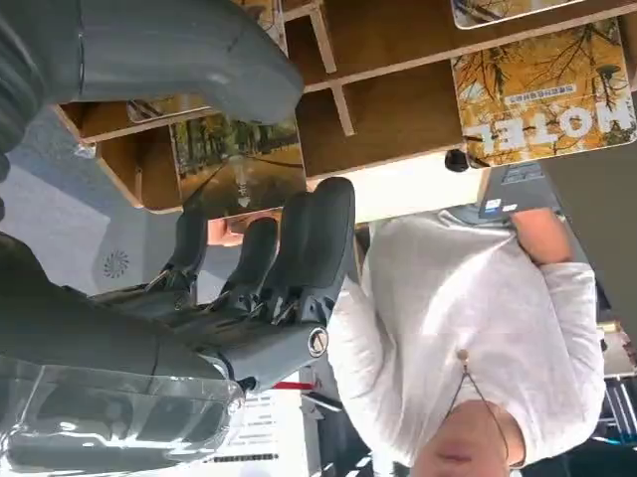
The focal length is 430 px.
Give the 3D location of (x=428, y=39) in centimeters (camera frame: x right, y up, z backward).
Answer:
(3.6, 6.6, -14.4)

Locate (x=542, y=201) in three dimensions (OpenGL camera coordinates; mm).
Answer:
(280, 47, -554)

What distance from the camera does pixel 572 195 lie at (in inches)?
11.09

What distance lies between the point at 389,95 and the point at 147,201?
0.113 meters

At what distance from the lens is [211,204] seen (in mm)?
177

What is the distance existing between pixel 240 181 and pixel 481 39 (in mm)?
99

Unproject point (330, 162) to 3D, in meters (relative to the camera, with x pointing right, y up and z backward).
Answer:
(0.005, 0.030, -0.171)

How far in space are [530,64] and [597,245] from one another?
152 millimetres

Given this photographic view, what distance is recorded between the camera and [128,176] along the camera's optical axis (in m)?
0.188

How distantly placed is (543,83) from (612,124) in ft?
0.084

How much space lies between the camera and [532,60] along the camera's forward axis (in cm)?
15.2

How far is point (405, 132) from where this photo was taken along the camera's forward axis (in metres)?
0.166

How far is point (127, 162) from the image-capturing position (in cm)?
18.9

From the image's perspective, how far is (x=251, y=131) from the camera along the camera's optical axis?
173 millimetres

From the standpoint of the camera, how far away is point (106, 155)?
0.579ft

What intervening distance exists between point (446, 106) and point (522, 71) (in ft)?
0.089

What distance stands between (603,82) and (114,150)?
0.613 feet

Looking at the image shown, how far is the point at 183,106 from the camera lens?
136 millimetres
